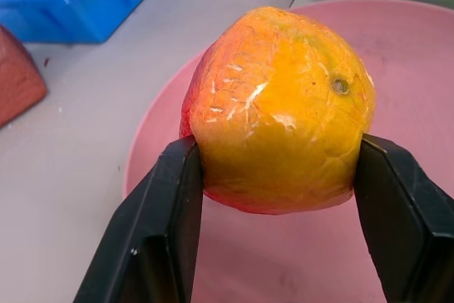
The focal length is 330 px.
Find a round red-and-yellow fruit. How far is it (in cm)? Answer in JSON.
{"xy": [279, 108], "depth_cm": 8.0}
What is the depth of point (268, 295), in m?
0.12
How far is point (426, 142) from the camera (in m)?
0.14
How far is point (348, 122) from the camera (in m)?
0.09
